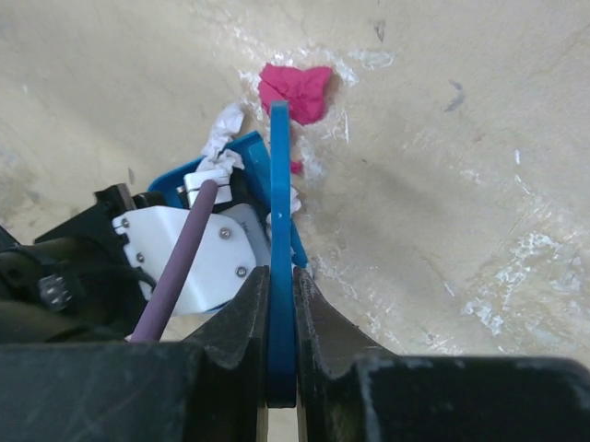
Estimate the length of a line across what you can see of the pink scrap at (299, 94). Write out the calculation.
True span ≈ 4.7 cm
Edges: (259, 93), (322, 96)
Span in pixels = √((322 − 259)² + (96 − 93)²) = 63 px
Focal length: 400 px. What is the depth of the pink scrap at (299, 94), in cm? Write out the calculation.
Distance from the camera = focal length × true span / span in pixels = 400 × 4.7 / 63 = 29.8 cm
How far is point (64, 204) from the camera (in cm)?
38.8
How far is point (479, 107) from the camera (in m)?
0.261
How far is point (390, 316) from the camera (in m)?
0.299
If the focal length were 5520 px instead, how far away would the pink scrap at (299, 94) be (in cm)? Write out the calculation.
Distance from the camera = focal length × true span / span in pixels = 5520 × 4.7 / 63 = 411.8 cm
